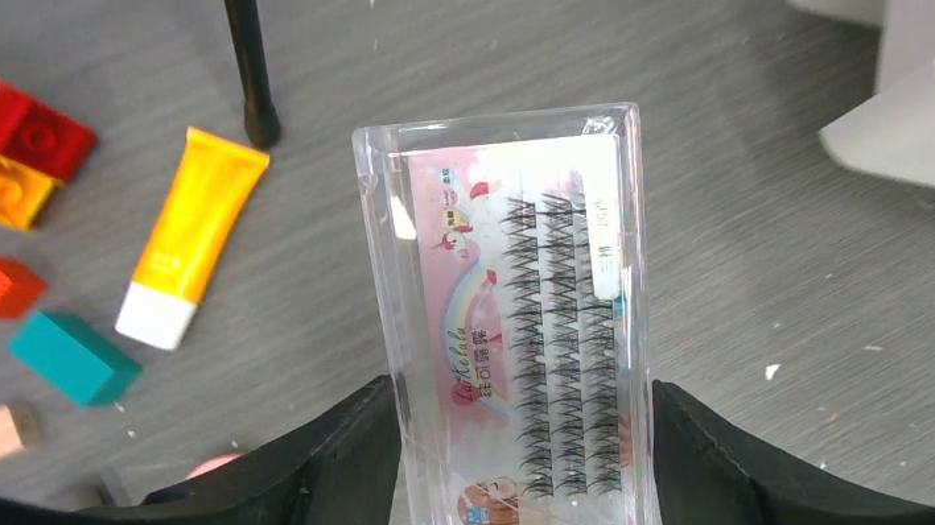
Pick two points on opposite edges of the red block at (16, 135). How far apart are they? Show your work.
Actual size ≈ 3.1 cm
Opposite edges: (5, 157), (36, 101)
Size in pixels = sqrt((36 - 5)^2 + (157 - 101)^2) = 64 px
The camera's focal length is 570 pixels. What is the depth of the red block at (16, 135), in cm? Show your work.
Distance from the camera = focal length * actual size / size in pixels = 570 * 3.1 / 64 = 27.6 cm
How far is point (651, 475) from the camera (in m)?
0.150
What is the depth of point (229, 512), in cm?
6.3
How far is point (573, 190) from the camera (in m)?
0.136
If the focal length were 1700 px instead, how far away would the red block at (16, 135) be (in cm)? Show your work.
Distance from the camera = focal length * actual size / size in pixels = 1700 * 3.1 / 64 = 82.3 cm
